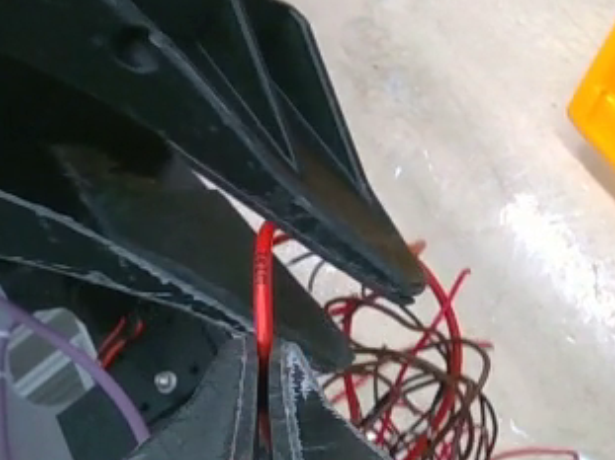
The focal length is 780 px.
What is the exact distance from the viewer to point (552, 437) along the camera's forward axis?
38.6 centimetres

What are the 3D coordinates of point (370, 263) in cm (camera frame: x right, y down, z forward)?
(1.3, 0.7, 16.6)

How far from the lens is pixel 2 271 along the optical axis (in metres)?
0.41

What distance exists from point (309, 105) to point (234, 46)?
0.03 m

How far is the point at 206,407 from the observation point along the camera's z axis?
4.10 inches

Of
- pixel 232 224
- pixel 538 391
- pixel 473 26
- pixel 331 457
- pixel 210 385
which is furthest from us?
pixel 473 26

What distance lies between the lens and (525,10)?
494 millimetres

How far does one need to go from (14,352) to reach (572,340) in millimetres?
364

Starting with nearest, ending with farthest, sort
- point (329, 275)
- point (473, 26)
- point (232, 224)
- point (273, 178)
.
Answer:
point (273, 178), point (232, 224), point (329, 275), point (473, 26)

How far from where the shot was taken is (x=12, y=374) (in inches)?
20.62

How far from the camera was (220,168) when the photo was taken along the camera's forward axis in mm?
156

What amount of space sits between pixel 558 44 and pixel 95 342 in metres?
0.34

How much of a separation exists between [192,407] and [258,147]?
66mm

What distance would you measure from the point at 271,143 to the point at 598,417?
0.29 metres

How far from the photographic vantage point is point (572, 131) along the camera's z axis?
0.45 meters

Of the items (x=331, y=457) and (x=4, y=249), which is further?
(x=4, y=249)

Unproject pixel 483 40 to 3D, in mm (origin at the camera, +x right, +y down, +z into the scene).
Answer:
(110, -119, 498)

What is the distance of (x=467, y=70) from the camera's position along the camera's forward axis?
0.49 metres

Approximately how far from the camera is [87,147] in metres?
0.18

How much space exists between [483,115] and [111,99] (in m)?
0.36

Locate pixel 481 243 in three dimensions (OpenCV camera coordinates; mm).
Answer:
(98, 8, 443)

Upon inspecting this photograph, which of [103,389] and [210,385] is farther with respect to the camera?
[103,389]

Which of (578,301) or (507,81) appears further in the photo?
(507,81)
